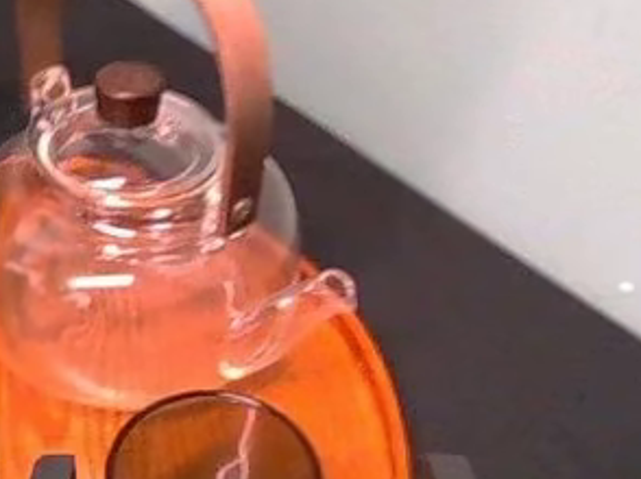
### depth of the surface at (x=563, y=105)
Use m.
roughly 0.428 meters

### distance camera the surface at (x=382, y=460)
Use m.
roughly 0.341 meters

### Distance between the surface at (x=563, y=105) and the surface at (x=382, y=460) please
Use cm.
roughly 19.8 centimeters

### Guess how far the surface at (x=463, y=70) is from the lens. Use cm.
roughly 46.5 centimeters

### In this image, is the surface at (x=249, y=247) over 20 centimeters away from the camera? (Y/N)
Y

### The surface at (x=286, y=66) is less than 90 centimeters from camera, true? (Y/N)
Y

